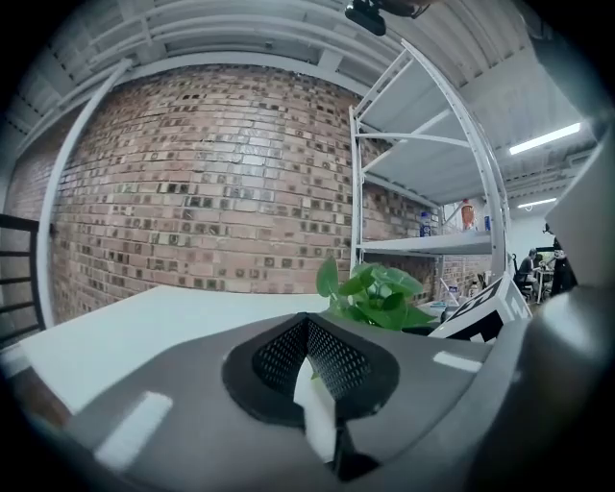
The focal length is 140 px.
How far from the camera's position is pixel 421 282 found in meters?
0.954

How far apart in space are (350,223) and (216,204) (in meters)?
0.667

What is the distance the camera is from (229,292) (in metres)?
0.569

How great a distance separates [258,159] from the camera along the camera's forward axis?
635mm

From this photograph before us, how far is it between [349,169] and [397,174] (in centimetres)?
28.6

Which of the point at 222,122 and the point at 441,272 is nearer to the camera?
the point at 222,122

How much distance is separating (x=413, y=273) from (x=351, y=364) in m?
1.155

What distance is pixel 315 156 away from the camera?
0.725m

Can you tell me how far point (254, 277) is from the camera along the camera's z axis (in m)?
0.607

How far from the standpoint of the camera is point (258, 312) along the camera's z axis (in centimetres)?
44.2

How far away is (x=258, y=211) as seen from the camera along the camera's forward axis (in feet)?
2.052

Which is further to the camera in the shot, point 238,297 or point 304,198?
point 304,198

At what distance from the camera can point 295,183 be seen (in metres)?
0.684

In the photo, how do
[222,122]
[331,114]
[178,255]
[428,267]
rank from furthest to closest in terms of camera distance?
[428,267], [331,114], [222,122], [178,255]

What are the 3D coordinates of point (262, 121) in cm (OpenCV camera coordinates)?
(-25.2, -68.2, 64.4)

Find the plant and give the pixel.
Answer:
(376, 294)

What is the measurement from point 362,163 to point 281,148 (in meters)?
0.510

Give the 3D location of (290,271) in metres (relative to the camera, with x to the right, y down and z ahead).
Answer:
(-0.081, 0.126, 0.657)
